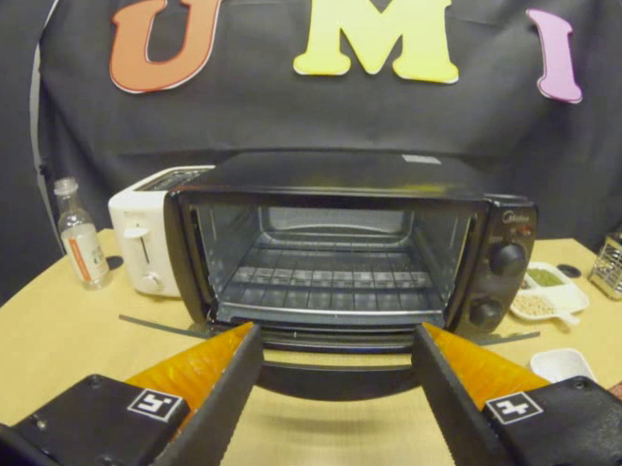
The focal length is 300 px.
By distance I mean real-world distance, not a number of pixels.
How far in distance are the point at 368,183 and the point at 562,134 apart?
667 mm

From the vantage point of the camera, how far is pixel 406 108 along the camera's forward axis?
0.555 m

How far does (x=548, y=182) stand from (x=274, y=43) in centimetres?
75.3

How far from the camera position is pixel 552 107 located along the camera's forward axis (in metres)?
0.493

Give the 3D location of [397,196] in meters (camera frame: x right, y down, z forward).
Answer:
(0.068, -0.033, 0.234)

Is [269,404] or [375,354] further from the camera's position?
[375,354]

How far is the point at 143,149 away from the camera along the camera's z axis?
0.587 m

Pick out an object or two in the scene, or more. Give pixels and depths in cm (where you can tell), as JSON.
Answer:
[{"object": "black toaster oven", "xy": [486, 218], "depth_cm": 23.0}, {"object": "white toaster", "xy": [144, 237], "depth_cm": 33.9}, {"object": "white divided dish", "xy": [550, 294], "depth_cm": 34.2}, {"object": "wire rack", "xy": [326, 280]}, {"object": "small white dish", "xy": [562, 361], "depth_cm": 20.1}, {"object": "wire holder", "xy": [618, 264]}]

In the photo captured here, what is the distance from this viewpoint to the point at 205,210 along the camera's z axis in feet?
0.929

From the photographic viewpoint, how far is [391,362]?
0.291 metres

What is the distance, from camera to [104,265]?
1.317ft

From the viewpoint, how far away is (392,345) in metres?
0.300

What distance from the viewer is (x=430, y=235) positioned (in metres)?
0.369

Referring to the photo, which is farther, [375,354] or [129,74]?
[129,74]

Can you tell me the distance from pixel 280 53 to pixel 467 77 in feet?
1.349

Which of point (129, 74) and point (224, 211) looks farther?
point (129, 74)

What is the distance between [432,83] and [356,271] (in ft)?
1.578

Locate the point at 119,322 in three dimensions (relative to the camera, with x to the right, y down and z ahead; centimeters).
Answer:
(-26.3, 14.2, 33.2)
